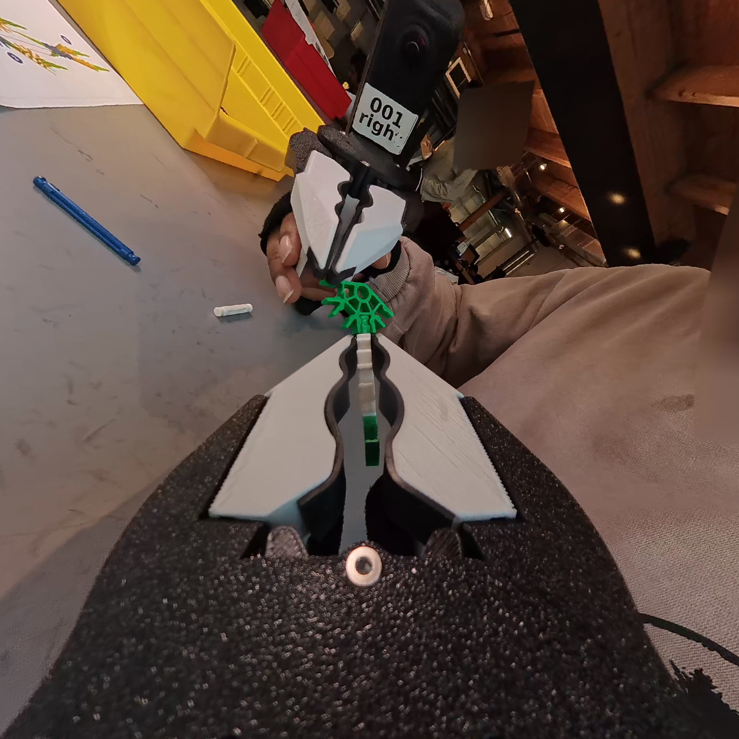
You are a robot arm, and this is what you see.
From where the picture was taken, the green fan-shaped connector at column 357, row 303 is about 13.9 centimeters away.
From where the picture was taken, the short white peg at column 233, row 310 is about 21.7 centimeters away.
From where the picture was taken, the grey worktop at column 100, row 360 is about 13.8 centimeters away.
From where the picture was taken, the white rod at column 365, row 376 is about 13.1 centimeters away.
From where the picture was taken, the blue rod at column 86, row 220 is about 16.8 centimeters away.
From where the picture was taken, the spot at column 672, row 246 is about 439.8 centimeters away.
